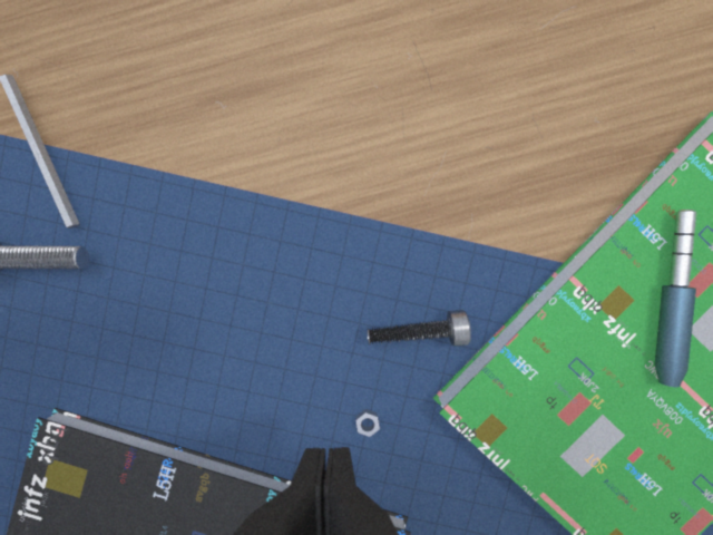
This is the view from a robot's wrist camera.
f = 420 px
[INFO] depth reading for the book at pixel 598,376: 0.17 meters
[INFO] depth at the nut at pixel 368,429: 0.19 meters
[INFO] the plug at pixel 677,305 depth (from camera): 0.16 meters
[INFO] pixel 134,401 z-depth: 0.19 meters
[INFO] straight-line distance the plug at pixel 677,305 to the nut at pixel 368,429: 0.13 meters
